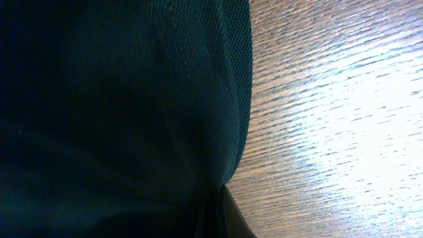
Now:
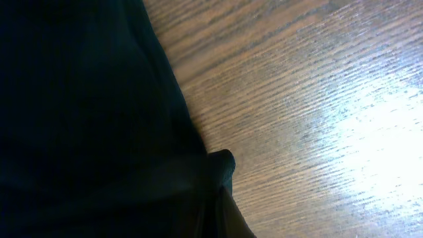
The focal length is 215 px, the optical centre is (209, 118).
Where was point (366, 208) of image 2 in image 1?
out of view
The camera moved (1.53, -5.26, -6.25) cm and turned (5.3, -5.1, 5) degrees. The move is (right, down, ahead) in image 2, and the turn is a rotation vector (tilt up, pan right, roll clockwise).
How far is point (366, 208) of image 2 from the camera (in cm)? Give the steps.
In image 1: out of view, so can't triangulate
Depth ≈ 12.7 cm
